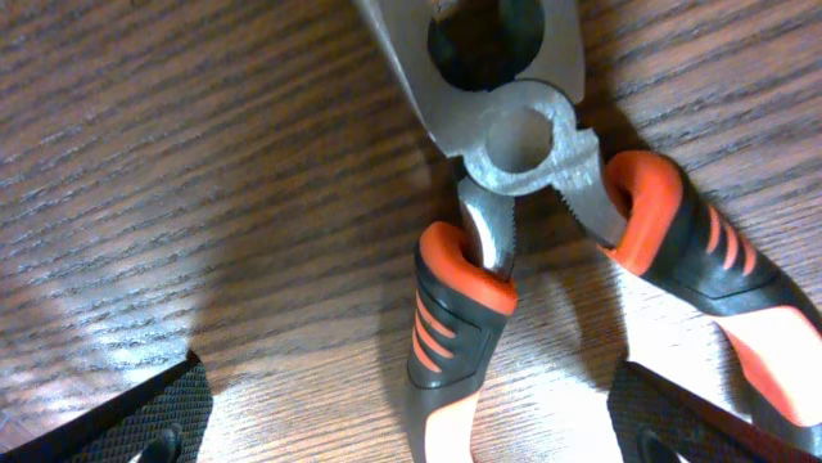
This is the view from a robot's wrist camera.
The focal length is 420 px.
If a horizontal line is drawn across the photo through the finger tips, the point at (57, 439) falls below it.
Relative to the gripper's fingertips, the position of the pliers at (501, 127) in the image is higher.
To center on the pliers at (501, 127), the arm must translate right.
